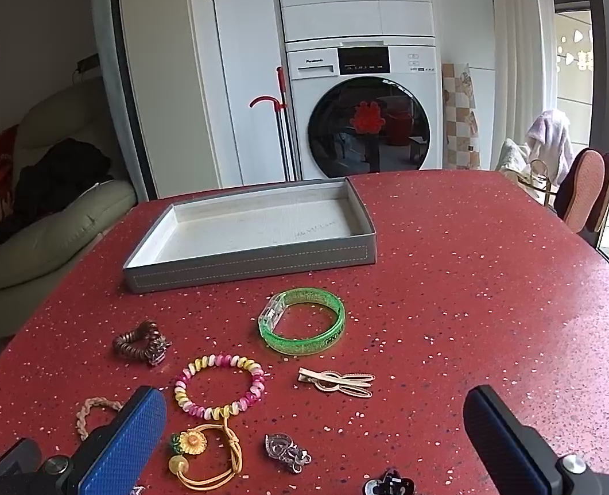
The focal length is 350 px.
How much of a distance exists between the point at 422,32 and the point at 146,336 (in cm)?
139.3

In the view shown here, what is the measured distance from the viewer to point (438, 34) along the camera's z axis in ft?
3.952

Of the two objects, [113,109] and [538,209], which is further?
[113,109]

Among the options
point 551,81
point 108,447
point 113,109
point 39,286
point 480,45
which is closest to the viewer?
point 108,447

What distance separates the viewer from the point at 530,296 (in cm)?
29.6

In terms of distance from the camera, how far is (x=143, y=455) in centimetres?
8.3

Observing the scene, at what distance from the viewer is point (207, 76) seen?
1.111 m

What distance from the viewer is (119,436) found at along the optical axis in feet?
0.246

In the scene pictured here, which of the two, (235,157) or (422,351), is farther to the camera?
(235,157)

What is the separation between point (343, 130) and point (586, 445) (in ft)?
4.449

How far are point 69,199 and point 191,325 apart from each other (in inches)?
46.10

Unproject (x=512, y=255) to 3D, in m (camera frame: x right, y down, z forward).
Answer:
(0.243, 0.003, 0.364)

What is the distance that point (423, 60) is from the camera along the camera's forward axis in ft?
3.941

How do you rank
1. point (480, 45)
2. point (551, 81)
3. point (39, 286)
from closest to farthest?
point (551, 81) → point (39, 286) → point (480, 45)

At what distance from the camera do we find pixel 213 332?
1.024ft

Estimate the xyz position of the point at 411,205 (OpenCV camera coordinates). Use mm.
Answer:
(161, -66, 517)

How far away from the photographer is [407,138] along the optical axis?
1.361 m

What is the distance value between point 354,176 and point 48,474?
65.3 centimetres

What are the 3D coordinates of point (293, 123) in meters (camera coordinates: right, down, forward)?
(-0.048, -0.503, 1.367)

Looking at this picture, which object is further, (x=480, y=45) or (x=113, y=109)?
(x=480, y=45)

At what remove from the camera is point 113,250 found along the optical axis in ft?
1.724

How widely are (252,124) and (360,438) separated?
4.588ft

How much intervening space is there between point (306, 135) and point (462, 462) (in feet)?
4.446
